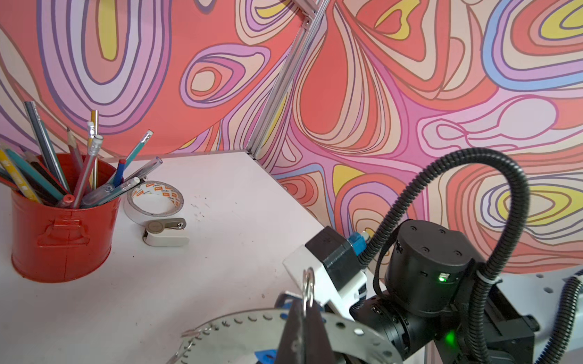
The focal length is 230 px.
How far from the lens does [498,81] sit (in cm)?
49.1

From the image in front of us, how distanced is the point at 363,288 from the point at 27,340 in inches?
13.38

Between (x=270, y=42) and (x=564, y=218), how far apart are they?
0.800 m

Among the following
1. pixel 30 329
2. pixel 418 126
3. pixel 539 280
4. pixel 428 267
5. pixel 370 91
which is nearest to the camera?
pixel 428 267

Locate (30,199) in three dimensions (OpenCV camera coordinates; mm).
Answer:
(-254, 16, 241)

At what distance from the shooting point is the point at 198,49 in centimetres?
52.5

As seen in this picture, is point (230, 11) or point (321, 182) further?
point (321, 182)

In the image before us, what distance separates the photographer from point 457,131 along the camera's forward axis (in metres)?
0.545

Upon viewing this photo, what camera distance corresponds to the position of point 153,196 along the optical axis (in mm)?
469

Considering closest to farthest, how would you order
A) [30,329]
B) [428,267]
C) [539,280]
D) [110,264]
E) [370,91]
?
1. [428,267]
2. [539,280]
3. [30,329]
4. [110,264]
5. [370,91]

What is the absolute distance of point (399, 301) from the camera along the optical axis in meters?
0.202

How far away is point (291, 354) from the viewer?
67mm

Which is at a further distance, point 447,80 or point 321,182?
point 321,182

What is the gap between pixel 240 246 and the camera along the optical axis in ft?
1.577

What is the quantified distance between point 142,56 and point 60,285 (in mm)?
375

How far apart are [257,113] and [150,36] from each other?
381mm

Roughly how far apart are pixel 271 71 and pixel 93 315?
2.187 feet

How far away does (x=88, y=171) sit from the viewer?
23.6cm

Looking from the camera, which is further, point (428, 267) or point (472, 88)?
point (472, 88)

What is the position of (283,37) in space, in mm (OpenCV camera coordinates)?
(-22, -394, 682)

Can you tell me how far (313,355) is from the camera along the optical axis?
0.066 m

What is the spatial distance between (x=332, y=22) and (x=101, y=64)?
1.871 ft

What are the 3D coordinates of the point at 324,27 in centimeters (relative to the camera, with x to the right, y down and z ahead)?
(10.1, -42.9, 68.7)
